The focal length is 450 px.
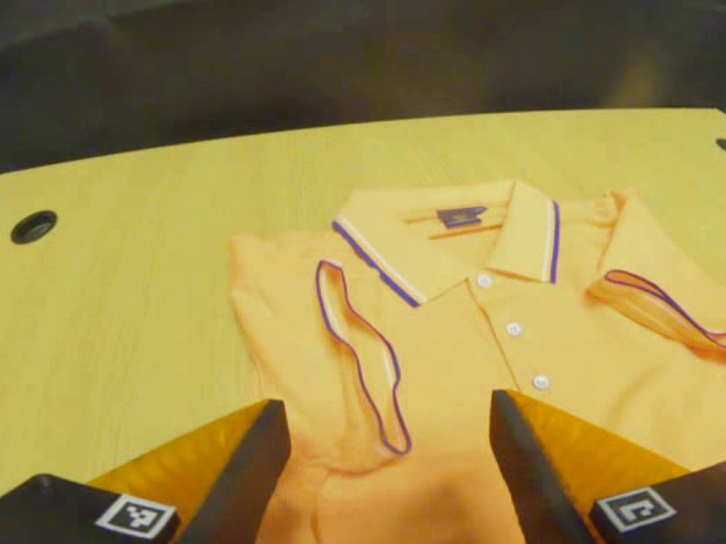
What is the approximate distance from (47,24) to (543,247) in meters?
0.647

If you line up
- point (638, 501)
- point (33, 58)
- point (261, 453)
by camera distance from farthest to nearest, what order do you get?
point (33, 58) → point (261, 453) → point (638, 501)

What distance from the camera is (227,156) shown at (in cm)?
44.4

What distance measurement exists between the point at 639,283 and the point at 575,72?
17.25 inches

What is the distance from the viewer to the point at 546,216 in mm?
314

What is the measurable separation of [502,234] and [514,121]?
0.258 m

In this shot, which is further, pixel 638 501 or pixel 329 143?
pixel 329 143

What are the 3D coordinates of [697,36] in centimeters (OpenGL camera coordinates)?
(54.0, 40.3, -45.3)

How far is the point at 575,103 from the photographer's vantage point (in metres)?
0.538

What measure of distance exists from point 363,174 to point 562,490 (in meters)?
0.361

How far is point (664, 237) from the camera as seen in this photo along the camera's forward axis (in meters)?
0.286

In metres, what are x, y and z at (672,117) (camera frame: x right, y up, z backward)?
(0.464, 0.243, -0.500)

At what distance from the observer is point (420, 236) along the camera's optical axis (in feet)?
1.011

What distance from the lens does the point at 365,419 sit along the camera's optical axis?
212mm

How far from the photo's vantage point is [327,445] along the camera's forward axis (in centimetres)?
20.1

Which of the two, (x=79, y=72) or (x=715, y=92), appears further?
(x=715, y=92)

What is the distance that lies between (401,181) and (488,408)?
25.3cm

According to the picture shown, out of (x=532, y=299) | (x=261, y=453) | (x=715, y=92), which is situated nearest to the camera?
(x=261, y=453)

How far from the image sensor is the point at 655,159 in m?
0.408

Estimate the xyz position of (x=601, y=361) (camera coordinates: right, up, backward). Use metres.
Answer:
(0.137, -0.064, -0.227)

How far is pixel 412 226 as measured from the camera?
1.037 ft

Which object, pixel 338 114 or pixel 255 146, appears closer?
pixel 255 146

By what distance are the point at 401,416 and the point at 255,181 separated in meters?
0.289
